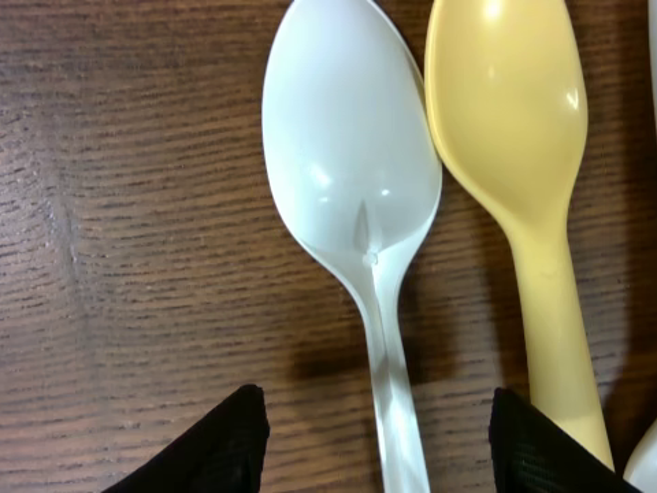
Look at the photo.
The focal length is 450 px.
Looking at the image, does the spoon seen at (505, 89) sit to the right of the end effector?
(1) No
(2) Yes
2
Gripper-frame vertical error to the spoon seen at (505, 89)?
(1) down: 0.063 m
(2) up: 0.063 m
2
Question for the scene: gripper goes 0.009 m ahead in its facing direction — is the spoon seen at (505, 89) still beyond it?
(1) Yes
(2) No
1
